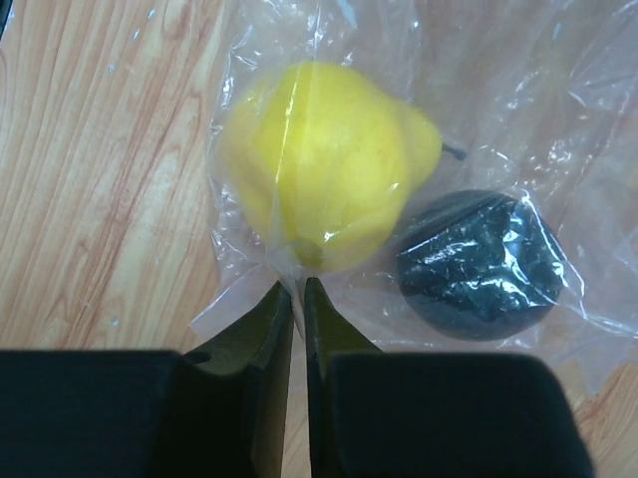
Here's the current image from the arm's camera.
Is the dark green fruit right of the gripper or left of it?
right
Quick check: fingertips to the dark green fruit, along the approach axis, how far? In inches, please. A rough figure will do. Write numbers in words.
one inch
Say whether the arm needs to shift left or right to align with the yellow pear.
right
